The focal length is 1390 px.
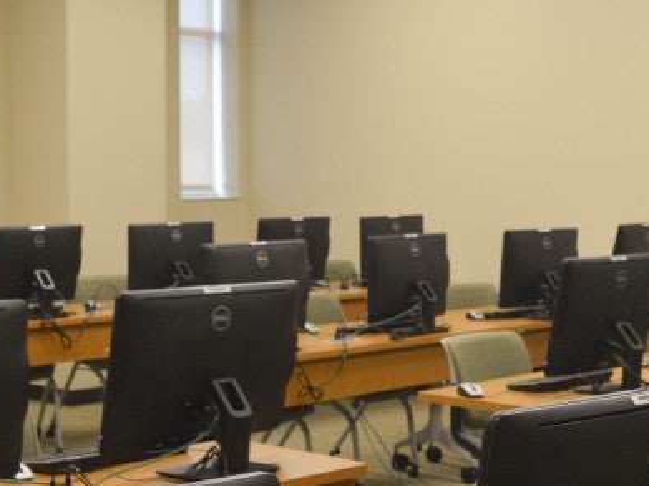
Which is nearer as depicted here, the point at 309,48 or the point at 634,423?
the point at 634,423

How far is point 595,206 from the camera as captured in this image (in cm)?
882

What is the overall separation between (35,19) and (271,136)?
225 centimetres

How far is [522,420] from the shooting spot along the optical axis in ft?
4.94

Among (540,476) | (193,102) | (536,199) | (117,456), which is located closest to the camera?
(540,476)

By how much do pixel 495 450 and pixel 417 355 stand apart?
4.36 m

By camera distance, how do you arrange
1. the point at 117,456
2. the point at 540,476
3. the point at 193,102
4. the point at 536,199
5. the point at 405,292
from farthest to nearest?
the point at 193,102
the point at 536,199
the point at 405,292
the point at 117,456
the point at 540,476

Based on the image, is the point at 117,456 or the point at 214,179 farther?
the point at 214,179

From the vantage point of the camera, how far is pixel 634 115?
8637 mm

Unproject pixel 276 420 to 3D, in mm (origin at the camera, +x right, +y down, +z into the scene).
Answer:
(-114, 421, 3271)

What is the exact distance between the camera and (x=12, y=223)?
9.58 metres

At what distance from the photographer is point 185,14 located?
421 inches

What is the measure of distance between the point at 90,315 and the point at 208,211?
168 inches

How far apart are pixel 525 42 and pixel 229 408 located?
6.55 m

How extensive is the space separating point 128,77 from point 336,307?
351 cm

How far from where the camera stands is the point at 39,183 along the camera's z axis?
9333 millimetres

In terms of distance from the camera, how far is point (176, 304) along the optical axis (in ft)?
9.81

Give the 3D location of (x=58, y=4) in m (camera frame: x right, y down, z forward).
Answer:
(-1.71, -1.54, 9.04)

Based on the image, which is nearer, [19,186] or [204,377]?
[204,377]

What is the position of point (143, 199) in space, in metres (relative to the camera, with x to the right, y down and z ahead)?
(-1.23, -0.29, 9.49)

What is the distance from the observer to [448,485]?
6446 millimetres

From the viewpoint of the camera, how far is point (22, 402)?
9.07 feet

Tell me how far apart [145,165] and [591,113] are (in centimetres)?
300
